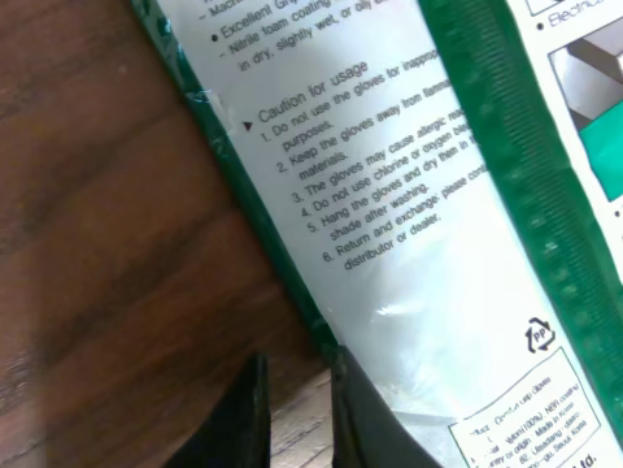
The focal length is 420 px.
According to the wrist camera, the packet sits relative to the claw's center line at 25 millimeters up.
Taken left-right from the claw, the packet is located 46 millimeters right.
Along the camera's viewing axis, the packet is 102 millimeters out.
